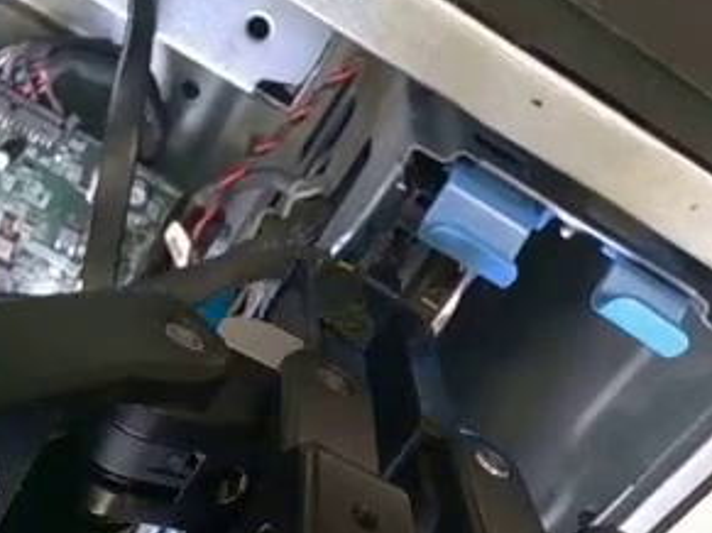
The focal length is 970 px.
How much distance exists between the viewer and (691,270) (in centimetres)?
15.9

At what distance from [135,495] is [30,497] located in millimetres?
11

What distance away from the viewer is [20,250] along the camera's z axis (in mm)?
310

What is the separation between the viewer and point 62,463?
0.100 metres

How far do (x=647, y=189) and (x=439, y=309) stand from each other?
0.040m

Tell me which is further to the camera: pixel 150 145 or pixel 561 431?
pixel 150 145

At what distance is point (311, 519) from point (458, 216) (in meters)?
0.077

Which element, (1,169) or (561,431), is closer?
(561,431)

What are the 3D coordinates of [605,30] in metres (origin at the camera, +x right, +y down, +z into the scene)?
(0.032, -0.030, 0.130)

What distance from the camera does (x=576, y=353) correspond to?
0.223 metres

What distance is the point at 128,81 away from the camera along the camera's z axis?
20.2cm

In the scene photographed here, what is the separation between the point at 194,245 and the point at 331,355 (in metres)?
0.131

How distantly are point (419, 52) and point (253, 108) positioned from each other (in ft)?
0.579

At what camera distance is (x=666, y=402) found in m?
0.182

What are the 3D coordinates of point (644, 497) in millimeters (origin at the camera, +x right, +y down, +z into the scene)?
(51, 41, 169)

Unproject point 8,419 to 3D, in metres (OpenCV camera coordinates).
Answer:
(-0.031, 0.014, 0.085)

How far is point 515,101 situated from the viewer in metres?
0.133

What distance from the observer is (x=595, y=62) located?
132mm

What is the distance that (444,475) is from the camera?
120 mm
